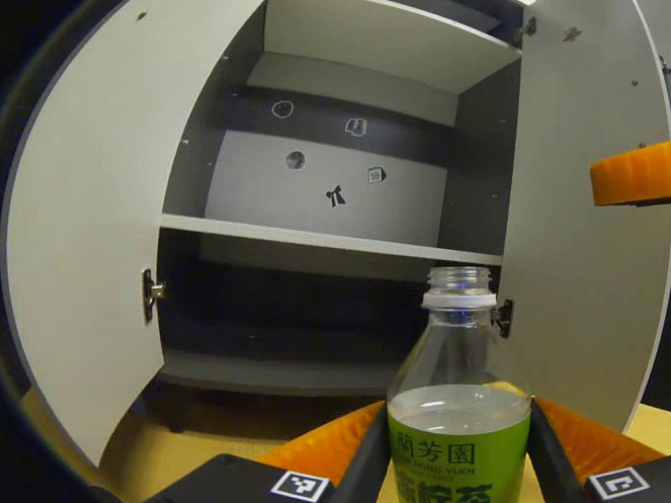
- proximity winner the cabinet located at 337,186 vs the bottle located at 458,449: bottle
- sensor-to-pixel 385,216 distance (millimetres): 688
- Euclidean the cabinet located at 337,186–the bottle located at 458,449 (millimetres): 624
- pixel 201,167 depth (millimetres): 539
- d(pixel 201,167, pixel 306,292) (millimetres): 347
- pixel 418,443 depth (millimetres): 101
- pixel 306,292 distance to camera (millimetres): 670
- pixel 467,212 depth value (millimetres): 581
